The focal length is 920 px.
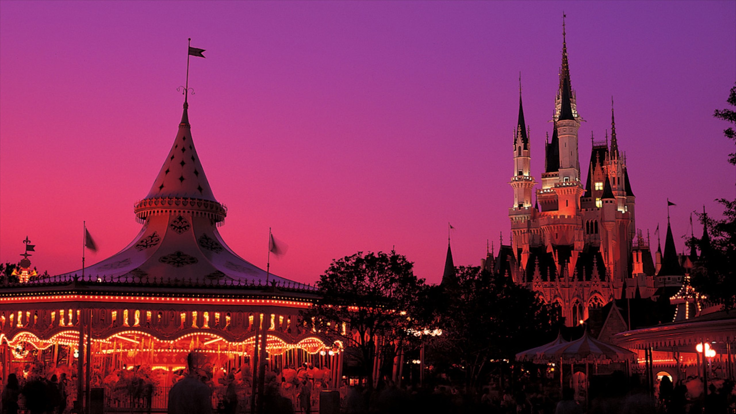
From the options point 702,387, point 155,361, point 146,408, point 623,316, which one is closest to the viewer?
point 702,387

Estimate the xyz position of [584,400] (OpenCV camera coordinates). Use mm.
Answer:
(8007, 7156, 34000)

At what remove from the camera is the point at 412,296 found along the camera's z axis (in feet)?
120

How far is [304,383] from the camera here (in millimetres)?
31109

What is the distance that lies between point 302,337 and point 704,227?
15.5 meters

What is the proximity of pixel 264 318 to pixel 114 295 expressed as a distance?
5649mm

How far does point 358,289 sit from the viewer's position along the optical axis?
35.9 metres

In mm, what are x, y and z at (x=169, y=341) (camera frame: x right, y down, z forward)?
(-7791, 5290, 36000)

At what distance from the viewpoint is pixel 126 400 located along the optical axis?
30.8 metres

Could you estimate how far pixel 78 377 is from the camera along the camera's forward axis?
30438 mm

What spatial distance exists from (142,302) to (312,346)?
8000 mm

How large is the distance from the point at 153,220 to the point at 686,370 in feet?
82.8

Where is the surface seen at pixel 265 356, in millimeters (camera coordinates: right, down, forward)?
(-3647, 5320, 32594)

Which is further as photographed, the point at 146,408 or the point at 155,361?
the point at 155,361

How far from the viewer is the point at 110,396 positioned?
3102 centimetres

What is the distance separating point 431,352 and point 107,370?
72.5ft

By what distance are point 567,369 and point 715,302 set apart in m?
48.0

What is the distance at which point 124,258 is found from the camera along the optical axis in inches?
1522

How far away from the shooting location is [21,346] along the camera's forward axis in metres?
39.2

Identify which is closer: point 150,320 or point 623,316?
point 150,320

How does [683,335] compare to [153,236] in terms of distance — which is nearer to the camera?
[683,335]

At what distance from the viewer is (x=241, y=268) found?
38.7 metres

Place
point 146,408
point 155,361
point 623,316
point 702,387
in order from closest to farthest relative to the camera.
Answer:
point 702,387 < point 146,408 < point 155,361 < point 623,316
